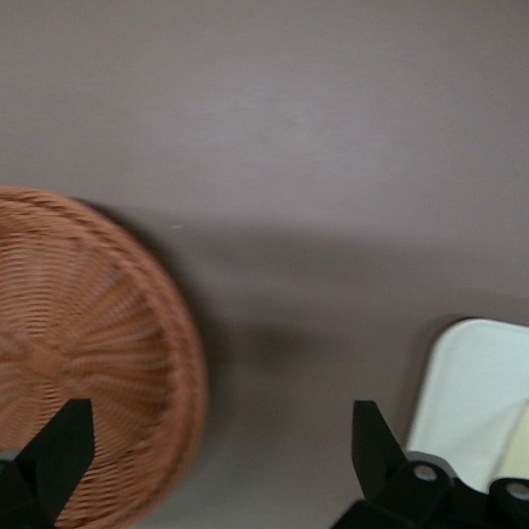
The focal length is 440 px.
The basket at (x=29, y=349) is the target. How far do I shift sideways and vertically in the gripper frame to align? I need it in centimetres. 18.5 centimetres to the left, 5.6 centimetres down
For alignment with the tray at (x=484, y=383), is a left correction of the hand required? No
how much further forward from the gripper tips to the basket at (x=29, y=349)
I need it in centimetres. 20.9 centimetres
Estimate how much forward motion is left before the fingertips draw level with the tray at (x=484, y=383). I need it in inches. 7.2 inches
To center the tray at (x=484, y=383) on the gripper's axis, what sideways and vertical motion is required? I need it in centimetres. 19.6 centimetres to the right, 7.6 centimetres down
